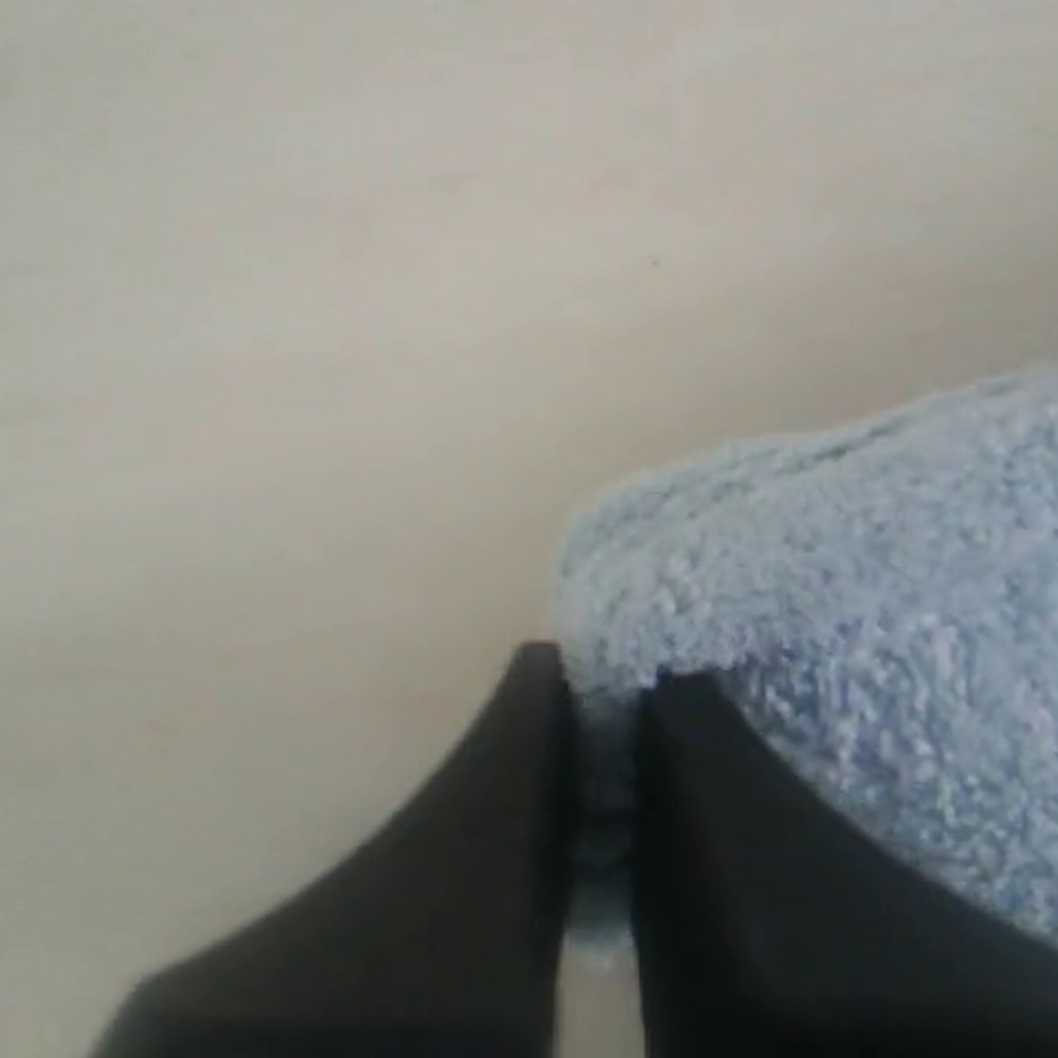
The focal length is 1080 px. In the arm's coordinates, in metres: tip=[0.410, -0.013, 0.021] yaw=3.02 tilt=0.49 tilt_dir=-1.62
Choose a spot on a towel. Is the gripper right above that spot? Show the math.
Towel: pixel (1003, 607)
Spot straight below the gripper: (620, 732)
Gap right in the picture ~ 0.049 m
Gap up in the picture ~ 0.018 m
Picture right, in the arm's axes = (cos(yaw), sin(yaw)) = (cos(3.02), sin(3.02)) = (-0.993, 0.121)
Picture up, in the arm's axes = (-sin(yaw), cos(yaw)) = (-0.121, -0.993)
Move = gap right * picture right + gap up * picture up = 0.049 * (-0.993, 0.121) + 0.018 * (-0.121, -0.993) = (-0.051, -0.012) m
New position = tip + move = (0.410, -0.013) + (-0.051, -0.012) = (0.359, -0.025) m
Distance to move = sqrt((-0.051)**2 + (-0.012)**2) = 0.052 m
Lined up (within 0.02 m)? 0.052 >= 0.02, so no
